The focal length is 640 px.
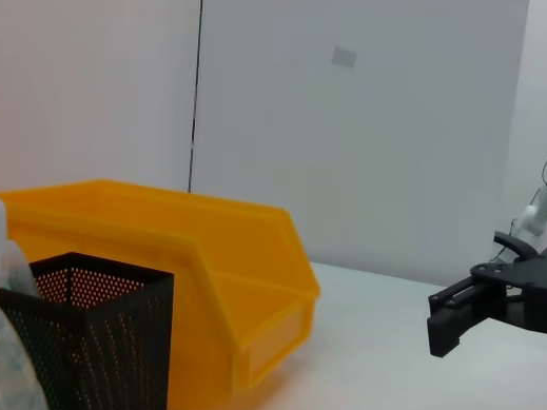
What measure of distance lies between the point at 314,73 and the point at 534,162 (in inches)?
63.52

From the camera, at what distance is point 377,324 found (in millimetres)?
615

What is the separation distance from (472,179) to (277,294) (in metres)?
0.367

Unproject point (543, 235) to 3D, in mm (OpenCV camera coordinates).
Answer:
(725, 82, 1750)

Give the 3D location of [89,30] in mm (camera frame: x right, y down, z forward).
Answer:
(-183, -174, 639)

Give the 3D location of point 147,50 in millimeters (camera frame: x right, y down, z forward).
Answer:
(-145, -177, 734)

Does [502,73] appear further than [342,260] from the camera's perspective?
No

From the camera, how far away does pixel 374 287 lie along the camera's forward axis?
0.738m

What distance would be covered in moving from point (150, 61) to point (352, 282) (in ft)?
1.142

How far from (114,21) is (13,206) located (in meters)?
0.313

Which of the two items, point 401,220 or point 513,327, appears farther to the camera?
point 401,220

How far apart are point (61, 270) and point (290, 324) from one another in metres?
0.165

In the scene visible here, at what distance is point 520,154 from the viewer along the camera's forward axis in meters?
2.196

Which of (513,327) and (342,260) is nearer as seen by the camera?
(513,327)

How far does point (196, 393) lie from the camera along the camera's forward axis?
0.399 metres

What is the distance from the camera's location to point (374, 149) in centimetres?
79.1

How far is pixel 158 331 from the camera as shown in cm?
33.1

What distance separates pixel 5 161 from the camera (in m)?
0.566

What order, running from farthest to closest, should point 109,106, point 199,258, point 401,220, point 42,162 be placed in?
point 401,220 → point 109,106 → point 42,162 → point 199,258

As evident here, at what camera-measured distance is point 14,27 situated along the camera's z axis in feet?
1.815

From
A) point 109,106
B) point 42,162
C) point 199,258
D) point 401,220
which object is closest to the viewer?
point 199,258

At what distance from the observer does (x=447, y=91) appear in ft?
2.481

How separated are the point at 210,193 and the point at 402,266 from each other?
0.888ft
